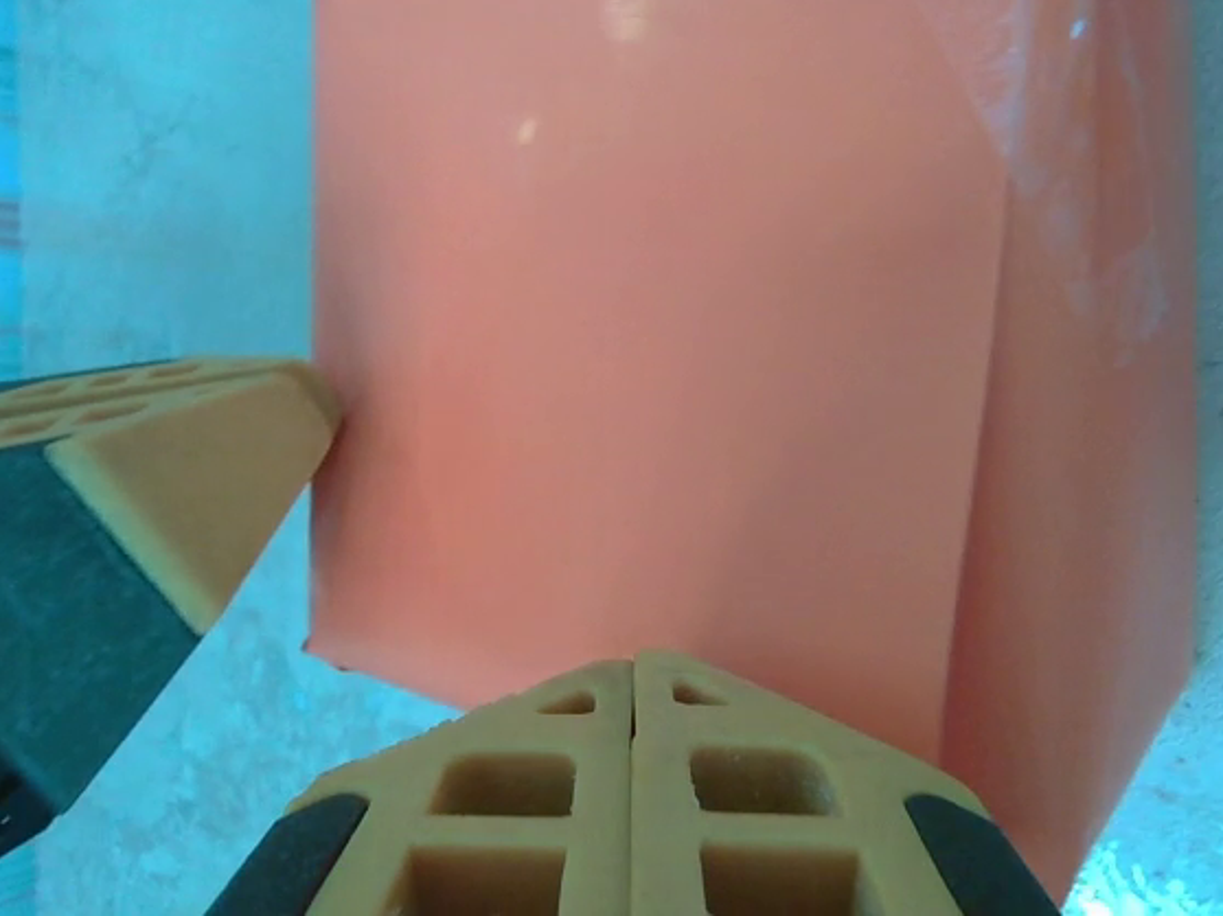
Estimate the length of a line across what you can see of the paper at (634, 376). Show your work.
Physical span ~ 14.7 cm
Edges: (328, 373), (1192, 384)
Span in pixels = sqrt((1192 - 328)**2 + (384 - 373)**2) = 864 px
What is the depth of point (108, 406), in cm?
14.1
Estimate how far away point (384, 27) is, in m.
0.161
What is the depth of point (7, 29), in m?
0.571
